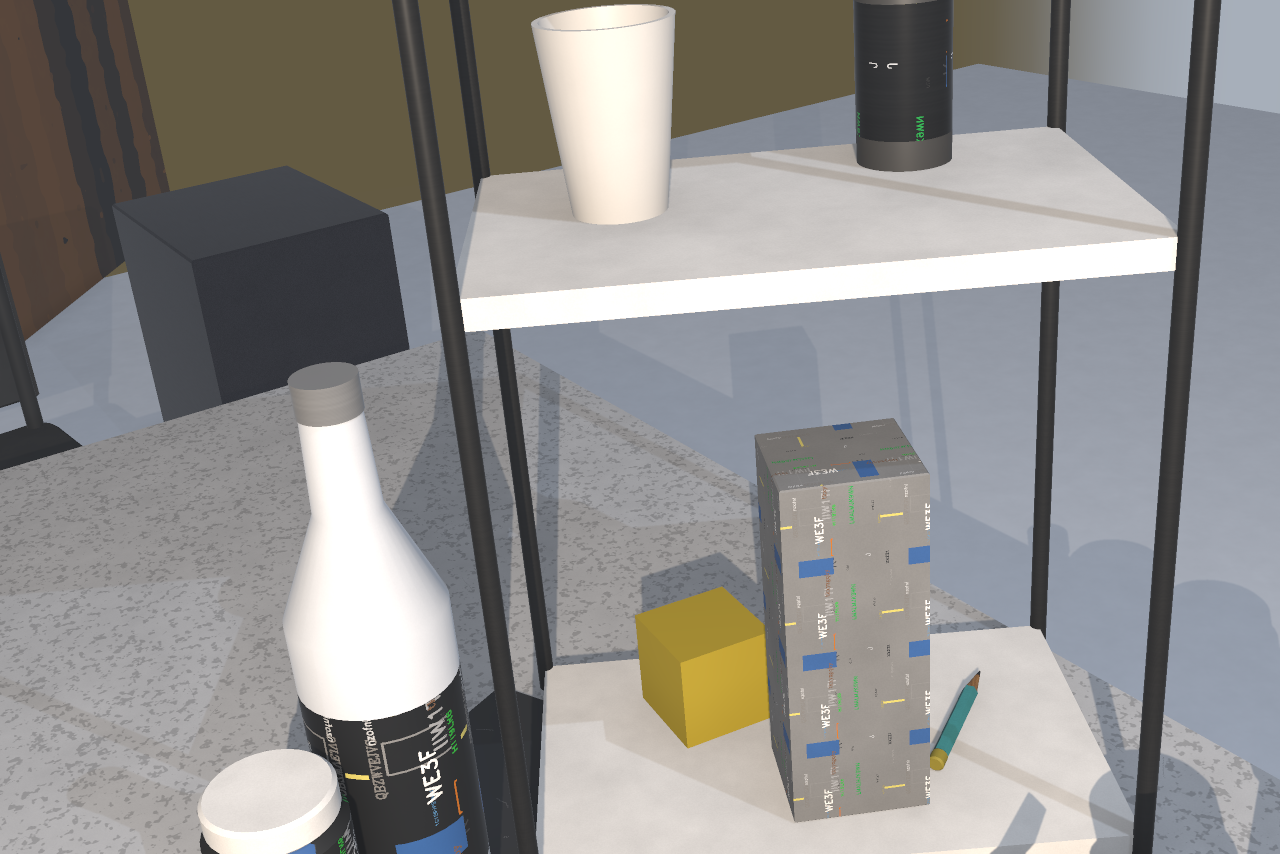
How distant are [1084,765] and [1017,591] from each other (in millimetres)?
1920

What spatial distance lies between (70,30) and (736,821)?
4543mm

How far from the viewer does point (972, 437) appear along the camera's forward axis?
3242 mm

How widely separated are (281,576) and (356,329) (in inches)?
69.55

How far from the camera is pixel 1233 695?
7.664 ft

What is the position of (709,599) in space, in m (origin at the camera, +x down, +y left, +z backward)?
(0.102, -0.041, -0.871)

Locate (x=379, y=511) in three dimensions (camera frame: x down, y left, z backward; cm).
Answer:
(3.7, 11.5, -64.9)

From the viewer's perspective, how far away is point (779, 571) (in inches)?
28.34

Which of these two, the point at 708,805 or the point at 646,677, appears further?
the point at 646,677

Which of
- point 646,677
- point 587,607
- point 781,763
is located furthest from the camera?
point 587,607

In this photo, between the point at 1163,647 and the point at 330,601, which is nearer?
the point at 330,601

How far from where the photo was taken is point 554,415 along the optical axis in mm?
1313

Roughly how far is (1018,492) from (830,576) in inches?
93.84

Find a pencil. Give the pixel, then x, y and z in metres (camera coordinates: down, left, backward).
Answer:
(954, 724), at (0.166, -0.176, -0.824)

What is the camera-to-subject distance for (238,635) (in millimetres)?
1020

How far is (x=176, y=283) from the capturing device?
2.730 m

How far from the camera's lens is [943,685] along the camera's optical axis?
2.864 feet

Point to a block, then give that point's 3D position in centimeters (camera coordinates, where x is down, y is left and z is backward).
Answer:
(704, 666), at (13.3, -3.6, -82.2)

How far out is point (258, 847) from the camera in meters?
0.623
